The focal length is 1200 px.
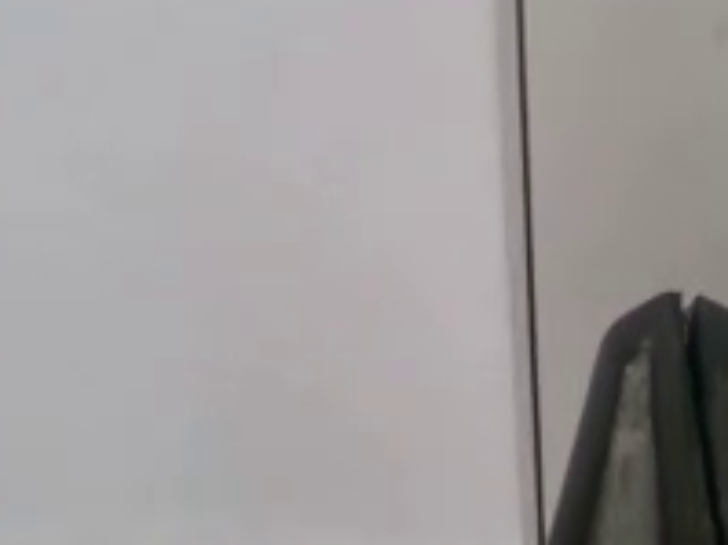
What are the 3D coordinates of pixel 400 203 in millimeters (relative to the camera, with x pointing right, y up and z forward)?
(27, 47, 856)

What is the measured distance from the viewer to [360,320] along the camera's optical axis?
919mm

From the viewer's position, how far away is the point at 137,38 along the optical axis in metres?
0.810

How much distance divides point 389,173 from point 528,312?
0.307 meters

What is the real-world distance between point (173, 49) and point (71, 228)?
16.5 centimetres

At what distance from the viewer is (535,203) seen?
0.518 metres

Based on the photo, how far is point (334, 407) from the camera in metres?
0.976

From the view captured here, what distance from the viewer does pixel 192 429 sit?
3.292ft

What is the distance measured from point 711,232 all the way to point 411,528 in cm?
59.2

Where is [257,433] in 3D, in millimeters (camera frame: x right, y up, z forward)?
(-83, -132, 1000)

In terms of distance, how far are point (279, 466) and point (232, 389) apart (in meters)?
0.089

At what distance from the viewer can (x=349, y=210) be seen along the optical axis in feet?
2.828

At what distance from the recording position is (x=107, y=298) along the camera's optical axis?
3.056ft

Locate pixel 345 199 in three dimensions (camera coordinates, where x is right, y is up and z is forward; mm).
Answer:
(-10, 49, 858)

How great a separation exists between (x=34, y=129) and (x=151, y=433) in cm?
27.5

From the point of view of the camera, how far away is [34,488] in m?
1.059

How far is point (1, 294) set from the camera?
3.079ft

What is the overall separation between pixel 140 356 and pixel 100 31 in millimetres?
264
